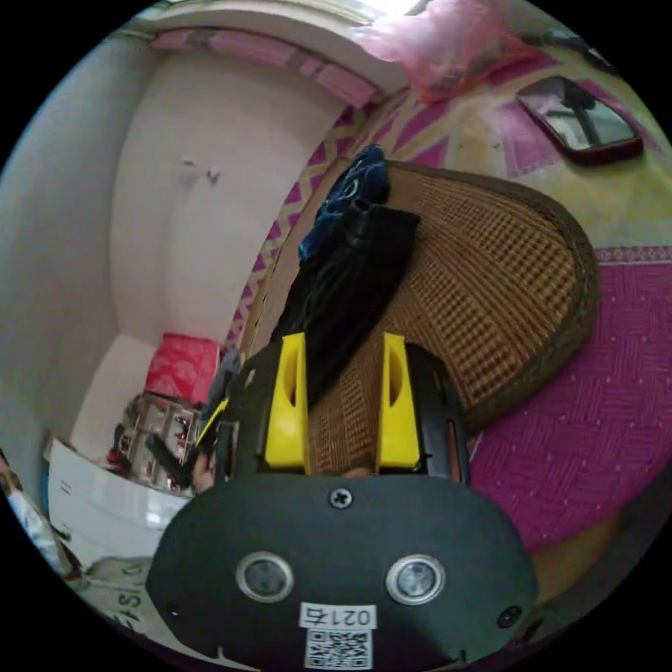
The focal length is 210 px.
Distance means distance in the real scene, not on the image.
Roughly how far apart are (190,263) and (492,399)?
10.131 ft

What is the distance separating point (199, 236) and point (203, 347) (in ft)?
5.99

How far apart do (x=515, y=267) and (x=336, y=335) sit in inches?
8.18

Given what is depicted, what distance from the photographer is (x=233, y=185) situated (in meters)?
1.73

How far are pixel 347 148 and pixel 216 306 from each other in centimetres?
256.3

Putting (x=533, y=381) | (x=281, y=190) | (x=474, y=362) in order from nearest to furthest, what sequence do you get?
(x=533, y=381), (x=474, y=362), (x=281, y=190)

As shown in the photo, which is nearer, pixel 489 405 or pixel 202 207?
pixel 489 405

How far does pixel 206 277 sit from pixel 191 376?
151.5cm

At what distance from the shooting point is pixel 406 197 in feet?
0.93

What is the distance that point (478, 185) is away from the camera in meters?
0.16

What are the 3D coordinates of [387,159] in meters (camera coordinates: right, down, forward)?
(0.124, -0.448, 0.423)

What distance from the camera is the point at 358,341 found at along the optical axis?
263 millimetres

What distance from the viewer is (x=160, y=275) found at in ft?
7.60

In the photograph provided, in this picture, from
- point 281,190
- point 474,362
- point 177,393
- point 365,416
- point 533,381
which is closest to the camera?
point 533,381

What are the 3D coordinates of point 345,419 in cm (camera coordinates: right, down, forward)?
(1.0, 9.7, 23.8)

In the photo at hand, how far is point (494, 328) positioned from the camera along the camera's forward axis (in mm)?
121

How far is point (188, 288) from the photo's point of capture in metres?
2.53

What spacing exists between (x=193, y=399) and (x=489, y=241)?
11.595 ft

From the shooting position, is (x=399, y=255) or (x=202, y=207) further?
(x=202, y=207)

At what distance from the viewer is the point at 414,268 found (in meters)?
0.22

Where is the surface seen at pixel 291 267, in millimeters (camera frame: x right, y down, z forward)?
(-216, -328, 985)

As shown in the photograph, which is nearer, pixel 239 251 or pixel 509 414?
pixel 509 414

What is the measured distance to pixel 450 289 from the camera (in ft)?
0.55
